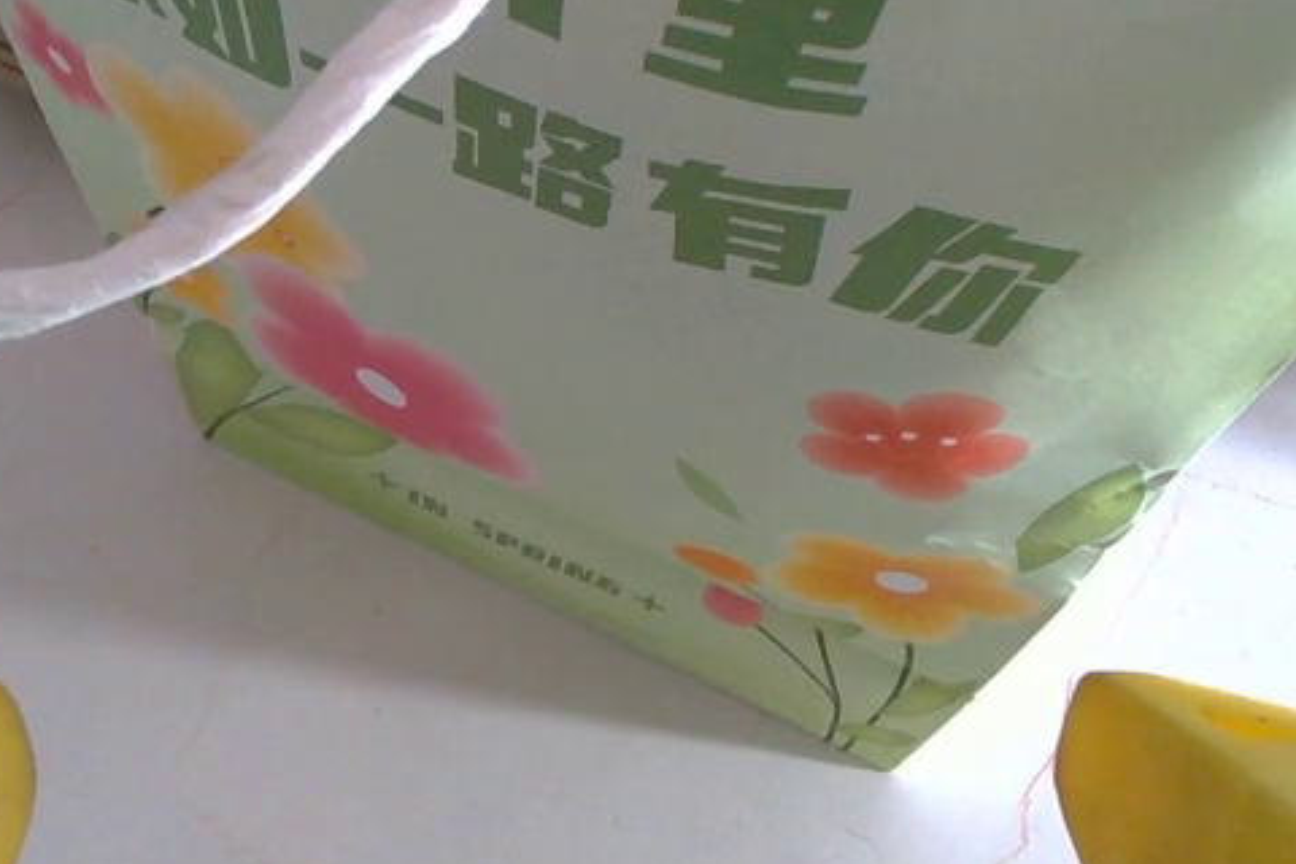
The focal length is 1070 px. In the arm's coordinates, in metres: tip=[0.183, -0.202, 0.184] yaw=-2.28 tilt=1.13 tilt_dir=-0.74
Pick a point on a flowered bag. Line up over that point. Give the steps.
Flowered bag: pixel (895, 157)
Spot straight below the gripper: below the image
Offset right in the image ≈ 0.038 m
Offset up in the image ≈ 0.055 m
Image right, in the arm's axes = (cos(yaw), sin(yaw)) = (cos(-2.28), sin(-2.28)) = (-0.651, -0.759)
Image up, in the arm's axes = (-sin(yaw), cos(yaw)) = (0.759, -0.651)
Move = offset right · image right + offset up · image up = 0.038 · (-0.651, -0.759) + 0.055 · (0.759, -0.651) = (0.017, -0.065) m
Target = tip + move = (0.183, -0.202) + (0.017, -0.065) = (0.200, -0.267) m
Length of the move = √(0.017² + (-0.065)²) = 0.067 m
Lined up before moving (within 0.02 m)? 0.067 ≥ 0.02, so no
